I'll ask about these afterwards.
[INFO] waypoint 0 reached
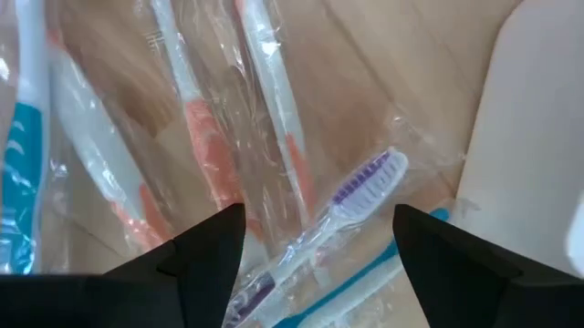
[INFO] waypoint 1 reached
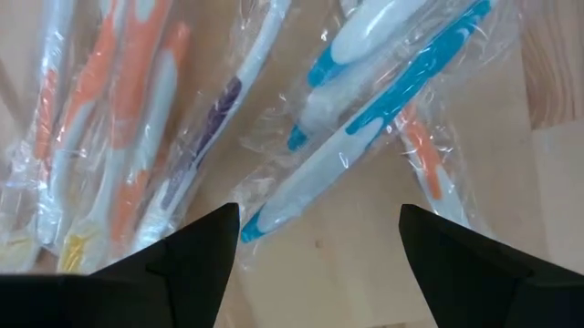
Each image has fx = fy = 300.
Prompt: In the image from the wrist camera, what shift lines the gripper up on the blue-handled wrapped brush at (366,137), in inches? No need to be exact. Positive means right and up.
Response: (1, 1)

